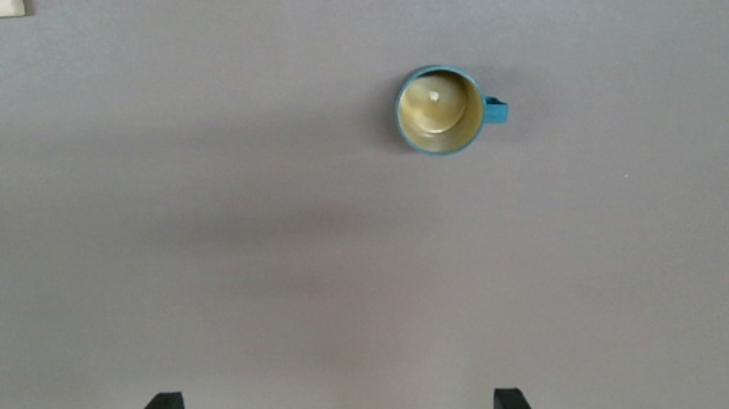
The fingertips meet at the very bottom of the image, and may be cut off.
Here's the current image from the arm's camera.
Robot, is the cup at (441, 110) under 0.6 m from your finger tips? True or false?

True

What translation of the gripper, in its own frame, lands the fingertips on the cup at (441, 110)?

0.086 m to the right, 0.119 m up and 0.418 m forward

